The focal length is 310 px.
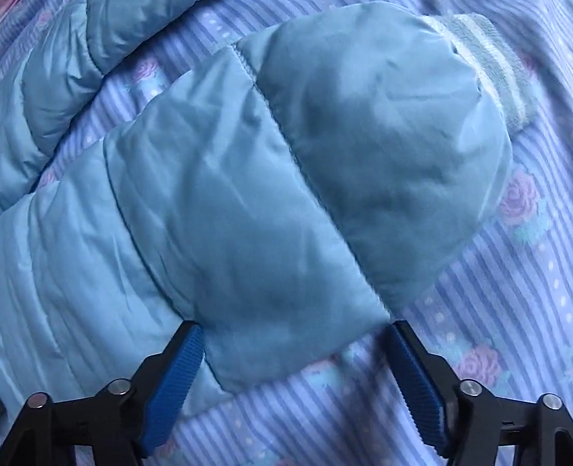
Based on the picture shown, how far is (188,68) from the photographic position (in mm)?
159

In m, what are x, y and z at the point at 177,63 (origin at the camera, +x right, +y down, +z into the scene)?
(-0.067, -0.103, 0.162)

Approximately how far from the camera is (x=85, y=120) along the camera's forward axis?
175 mm

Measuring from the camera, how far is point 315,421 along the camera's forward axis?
0.397 ft

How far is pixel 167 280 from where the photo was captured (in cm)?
11.8

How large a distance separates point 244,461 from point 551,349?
161 mm

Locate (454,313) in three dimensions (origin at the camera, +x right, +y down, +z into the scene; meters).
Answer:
(0.071, 0.034, 0.117)

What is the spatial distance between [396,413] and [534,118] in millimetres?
153

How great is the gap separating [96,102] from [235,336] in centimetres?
18.3

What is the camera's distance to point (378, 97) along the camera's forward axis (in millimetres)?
90

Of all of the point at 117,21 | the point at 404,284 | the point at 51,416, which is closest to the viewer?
the point at 51,416

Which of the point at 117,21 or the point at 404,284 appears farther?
the point at 117,21

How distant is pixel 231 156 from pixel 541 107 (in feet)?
0.50

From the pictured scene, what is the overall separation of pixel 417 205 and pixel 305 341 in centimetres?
6.2

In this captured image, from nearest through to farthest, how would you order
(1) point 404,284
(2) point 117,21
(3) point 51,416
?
(3) point 51,416 → (1) point 404,284 → (2) point 117,21

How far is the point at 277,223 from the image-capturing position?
0.10m

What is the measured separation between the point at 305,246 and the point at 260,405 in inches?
3.19

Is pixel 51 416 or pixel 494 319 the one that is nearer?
pixel 51 416

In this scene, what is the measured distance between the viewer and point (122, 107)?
17.1cm

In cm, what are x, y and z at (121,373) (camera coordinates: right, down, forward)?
(-7.2, 6.1, 11.3)

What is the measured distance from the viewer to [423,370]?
0.08 m

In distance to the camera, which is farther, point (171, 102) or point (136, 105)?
point (136, 105)

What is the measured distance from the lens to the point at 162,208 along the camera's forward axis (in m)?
0.12
